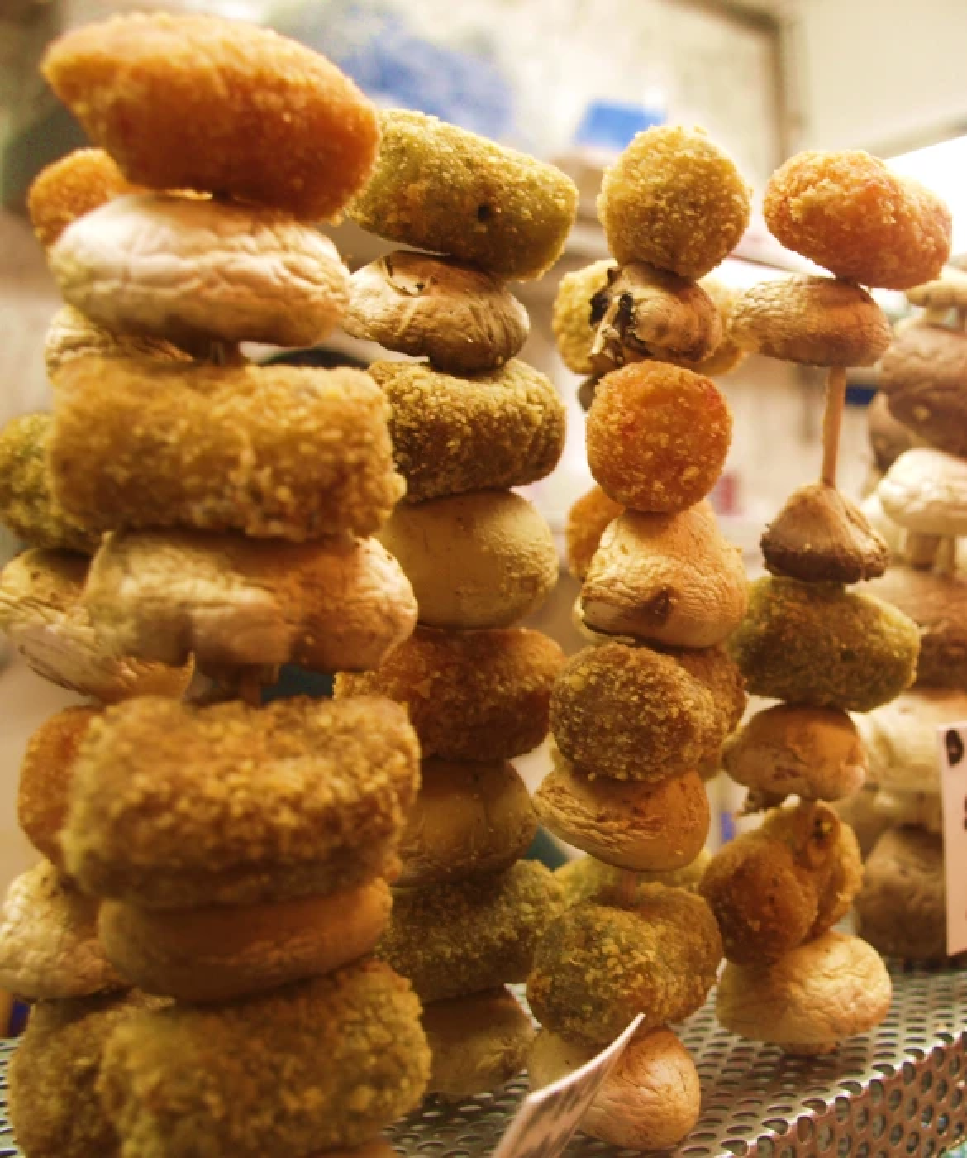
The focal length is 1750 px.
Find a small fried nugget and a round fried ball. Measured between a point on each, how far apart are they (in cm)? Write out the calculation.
Small fried nugget: pixel (220, 447), depth: about 27.4 cm
Round fried ball: pixel (673, 202), depth: about 34.6 cm
Gap across the image: about 9.5 cm
Depth gap = 34.6 - 27.4 = 7.2 cm
Distance = sqrt(gap across the image^2 + depth gap^2) = sqrt(9.5^2 + 7.2^2) = 11.9 cm
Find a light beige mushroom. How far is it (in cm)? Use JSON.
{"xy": [248, 601], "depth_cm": 27.7}
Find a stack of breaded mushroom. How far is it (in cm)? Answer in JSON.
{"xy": [643, 649], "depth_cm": 34.7}
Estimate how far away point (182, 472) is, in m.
0.274
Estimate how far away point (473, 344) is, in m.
0.350
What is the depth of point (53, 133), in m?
0.456
